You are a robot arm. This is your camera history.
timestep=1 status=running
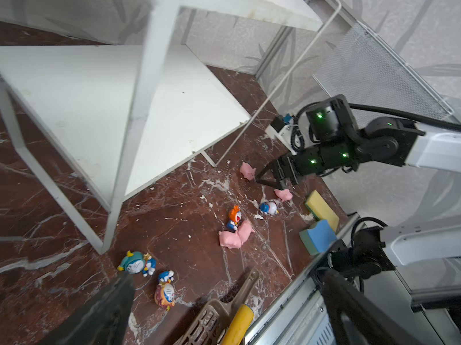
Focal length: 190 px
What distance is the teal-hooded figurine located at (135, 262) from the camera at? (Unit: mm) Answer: 283 millimetres
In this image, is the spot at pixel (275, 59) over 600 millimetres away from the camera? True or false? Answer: True
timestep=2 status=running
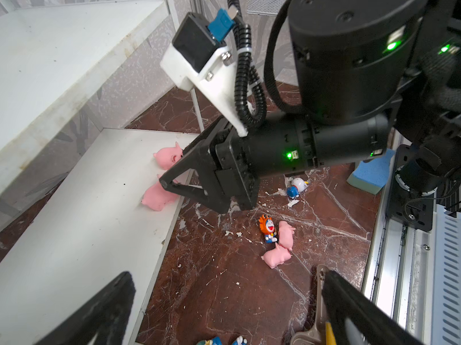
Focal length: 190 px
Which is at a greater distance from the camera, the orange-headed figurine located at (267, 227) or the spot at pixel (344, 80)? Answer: The orange-headed figurine located at (267, 227)
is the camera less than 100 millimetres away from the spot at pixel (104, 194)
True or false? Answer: False
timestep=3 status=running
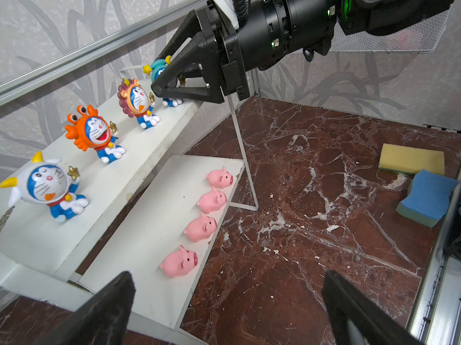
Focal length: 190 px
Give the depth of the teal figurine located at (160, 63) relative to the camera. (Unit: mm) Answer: 219 millimetres
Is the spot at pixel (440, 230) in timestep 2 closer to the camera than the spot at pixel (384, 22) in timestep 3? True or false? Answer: False
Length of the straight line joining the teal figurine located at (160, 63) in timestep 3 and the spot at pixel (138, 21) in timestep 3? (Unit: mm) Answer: 461 millimetres
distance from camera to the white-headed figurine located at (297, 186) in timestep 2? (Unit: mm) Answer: 419 millimetres
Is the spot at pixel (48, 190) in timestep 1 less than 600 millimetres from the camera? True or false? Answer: True
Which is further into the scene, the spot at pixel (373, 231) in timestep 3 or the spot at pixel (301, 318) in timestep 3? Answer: The spot at pixel (373, 231) in timestep 3
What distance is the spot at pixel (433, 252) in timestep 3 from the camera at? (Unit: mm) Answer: 356 millimetres
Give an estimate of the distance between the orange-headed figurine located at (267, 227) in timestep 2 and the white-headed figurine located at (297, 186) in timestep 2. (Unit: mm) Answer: 113 millimetres
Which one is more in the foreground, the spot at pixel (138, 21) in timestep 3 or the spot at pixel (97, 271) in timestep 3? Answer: The spot at pixel (97, 271) in timestep 3
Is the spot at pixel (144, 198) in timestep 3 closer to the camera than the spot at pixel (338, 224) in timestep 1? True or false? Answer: True
